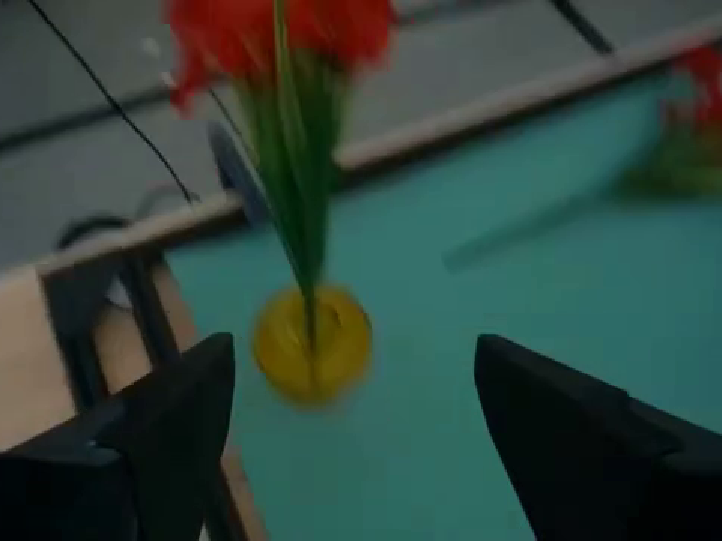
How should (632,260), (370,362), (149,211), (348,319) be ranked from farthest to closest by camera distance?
(149,211) > (632,260) > (370,362) > (348,319)

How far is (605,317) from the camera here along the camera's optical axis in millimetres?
402

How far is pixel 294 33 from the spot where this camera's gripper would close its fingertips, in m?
0.115

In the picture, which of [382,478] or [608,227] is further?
[608,227]

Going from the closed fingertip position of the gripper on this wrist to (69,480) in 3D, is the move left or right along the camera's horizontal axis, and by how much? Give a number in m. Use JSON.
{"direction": "left", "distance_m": 0.028}

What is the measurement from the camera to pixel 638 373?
15.14 inches

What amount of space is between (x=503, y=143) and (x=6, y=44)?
188.1 centimetres

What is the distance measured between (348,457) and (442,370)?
0.094 metres

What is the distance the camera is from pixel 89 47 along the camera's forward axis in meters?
1.609

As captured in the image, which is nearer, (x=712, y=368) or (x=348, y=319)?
(x=348, y=319)

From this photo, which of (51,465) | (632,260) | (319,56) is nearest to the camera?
(51,465)

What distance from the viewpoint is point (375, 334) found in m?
0.376

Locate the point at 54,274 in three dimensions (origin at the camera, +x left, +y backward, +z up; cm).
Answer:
(23.0, -34.5, -0.3)

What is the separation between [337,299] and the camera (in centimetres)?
30.0

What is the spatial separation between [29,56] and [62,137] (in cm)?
39.3

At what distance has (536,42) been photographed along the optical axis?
1.822 m

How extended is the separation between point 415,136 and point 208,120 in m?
1.258

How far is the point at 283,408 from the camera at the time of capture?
13.43 inches

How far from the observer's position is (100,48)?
161.0 cm

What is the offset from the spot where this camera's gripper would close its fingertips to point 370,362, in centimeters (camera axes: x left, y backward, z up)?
(-0.6, -25.5, -4.9)

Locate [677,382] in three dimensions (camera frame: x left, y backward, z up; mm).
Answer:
(-236, -384, -84)

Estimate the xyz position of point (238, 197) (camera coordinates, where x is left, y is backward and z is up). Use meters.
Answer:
(0.098, -0.382, 0.058)

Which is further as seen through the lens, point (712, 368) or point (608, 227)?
point (608, 227)

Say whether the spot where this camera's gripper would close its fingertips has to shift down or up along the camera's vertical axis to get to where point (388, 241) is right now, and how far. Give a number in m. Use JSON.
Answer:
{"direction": "up", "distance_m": 0.044}

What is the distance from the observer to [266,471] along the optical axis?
322mm

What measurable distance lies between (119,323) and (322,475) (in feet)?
0.600
